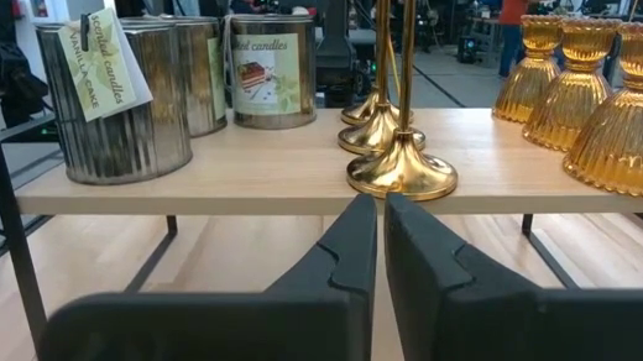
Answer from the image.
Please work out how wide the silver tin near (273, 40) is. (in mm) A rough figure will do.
Best guess: 70 millimetres.
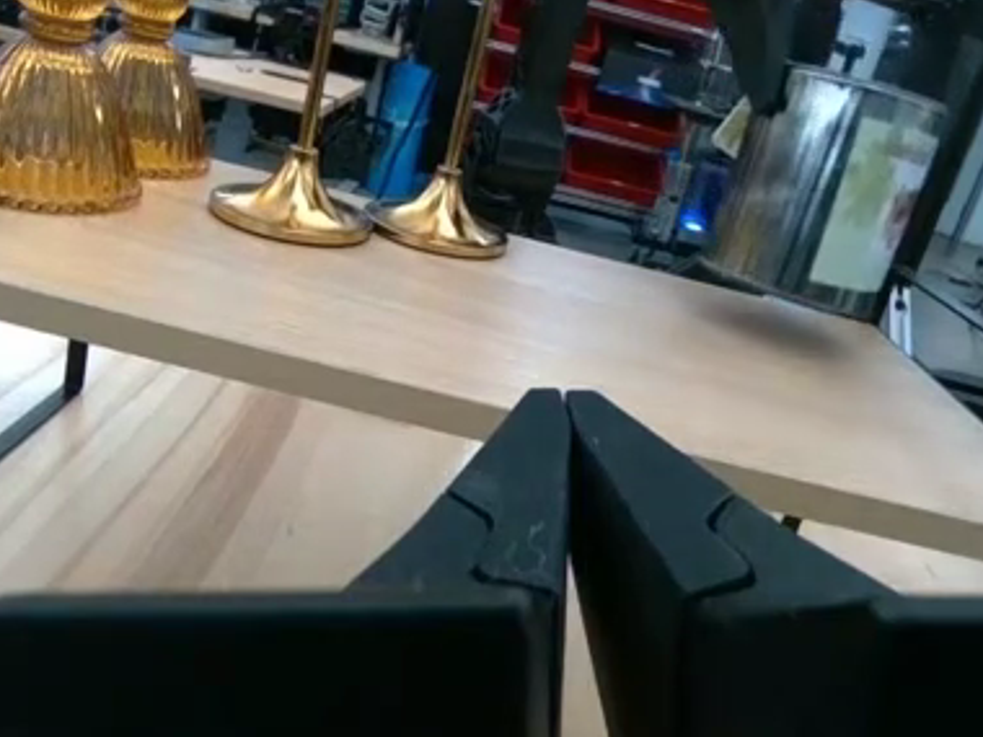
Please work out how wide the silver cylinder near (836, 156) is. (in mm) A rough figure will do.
Best guess: 74 millimetres.
